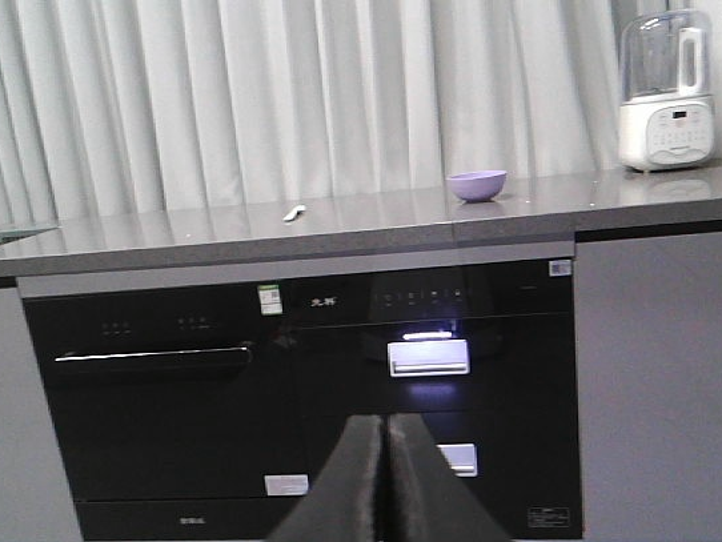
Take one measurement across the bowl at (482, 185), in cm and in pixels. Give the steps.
Physical size: about 11.2 cm
Opposite edges: (452, 190), (503, 182)
Size in pixels = sqrt((503 - 452)^2 + (190 - 182)^2) = 52 px
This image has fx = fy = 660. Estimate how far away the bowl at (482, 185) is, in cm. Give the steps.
Distance = focal length * physical size / size in pixels = 660 * 11.2 / 52 = 142.2 cm
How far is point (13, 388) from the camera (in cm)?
151.8
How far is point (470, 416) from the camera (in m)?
1.380
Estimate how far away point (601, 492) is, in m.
1.386
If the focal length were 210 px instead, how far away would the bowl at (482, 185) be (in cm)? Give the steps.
Distance = focal length * physical size / size in pixels = 210 * 11.2 / 52 = 45.2 cm
